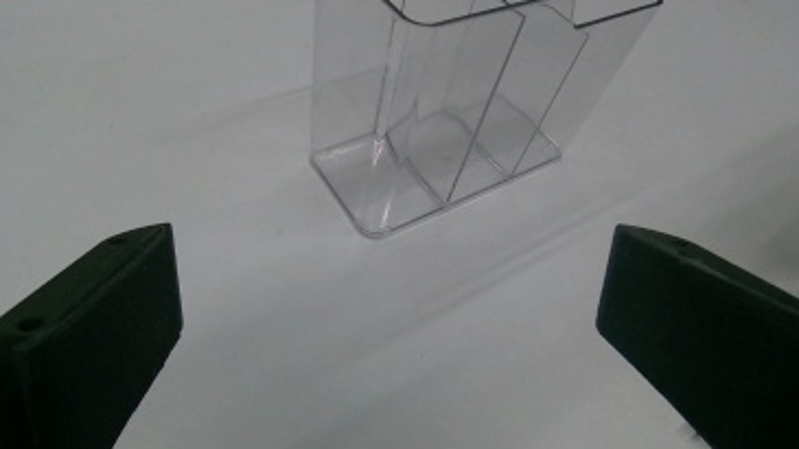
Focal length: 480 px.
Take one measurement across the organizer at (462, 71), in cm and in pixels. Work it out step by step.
True size ≈ 13.0 cm
Edges: (314, 107), (592, 107)
Size in pixels = 592 - 314 = 278 px
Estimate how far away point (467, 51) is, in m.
0.14
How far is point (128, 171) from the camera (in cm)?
21.6
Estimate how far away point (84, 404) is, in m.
0.07
